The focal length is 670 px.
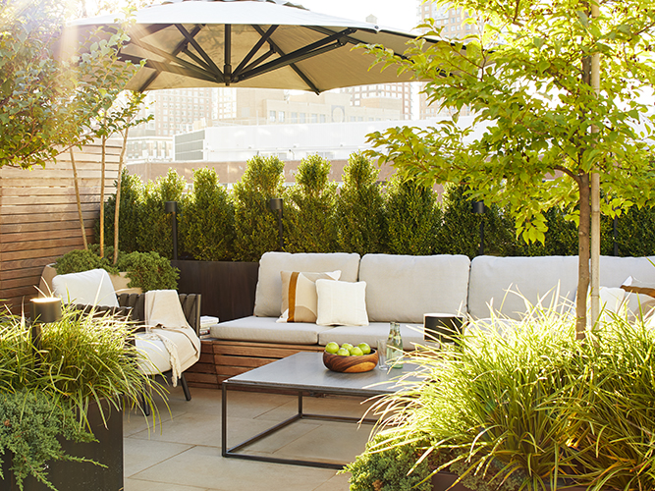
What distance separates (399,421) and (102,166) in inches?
205

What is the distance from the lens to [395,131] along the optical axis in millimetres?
2247

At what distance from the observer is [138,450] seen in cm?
357

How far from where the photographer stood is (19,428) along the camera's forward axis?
83.1 inches

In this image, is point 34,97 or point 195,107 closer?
point 34,97

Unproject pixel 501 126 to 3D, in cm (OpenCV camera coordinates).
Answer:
(52, -36, 204)

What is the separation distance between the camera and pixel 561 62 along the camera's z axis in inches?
83.2

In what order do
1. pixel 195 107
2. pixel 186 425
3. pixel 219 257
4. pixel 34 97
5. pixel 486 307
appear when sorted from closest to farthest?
1. pixel 34 97
2. pixel 186 425
3. pixel 486 307
4. pixel 219 257
5. pixel 195 107

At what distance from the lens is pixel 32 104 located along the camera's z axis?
9.43ft

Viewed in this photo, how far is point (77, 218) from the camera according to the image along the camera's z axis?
6.99 m

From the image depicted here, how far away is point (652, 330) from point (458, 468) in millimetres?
777

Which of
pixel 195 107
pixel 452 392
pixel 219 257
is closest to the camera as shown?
pixel 452 392

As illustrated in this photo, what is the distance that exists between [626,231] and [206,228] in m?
3.72

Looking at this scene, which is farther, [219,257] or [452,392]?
[219,257]

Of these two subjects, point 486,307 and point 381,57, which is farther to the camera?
point 486,307

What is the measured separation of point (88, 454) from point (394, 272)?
3.18 m

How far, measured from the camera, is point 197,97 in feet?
51.5

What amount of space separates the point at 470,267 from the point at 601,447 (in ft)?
11.2

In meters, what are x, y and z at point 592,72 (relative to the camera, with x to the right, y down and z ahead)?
(0.86, -0.56, 2.21)

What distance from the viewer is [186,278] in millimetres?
6483

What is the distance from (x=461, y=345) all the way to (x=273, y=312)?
11.1 feet

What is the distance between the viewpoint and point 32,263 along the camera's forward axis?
21.3 feet

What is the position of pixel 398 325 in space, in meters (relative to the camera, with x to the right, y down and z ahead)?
(0.38, 0.44, 3.66)
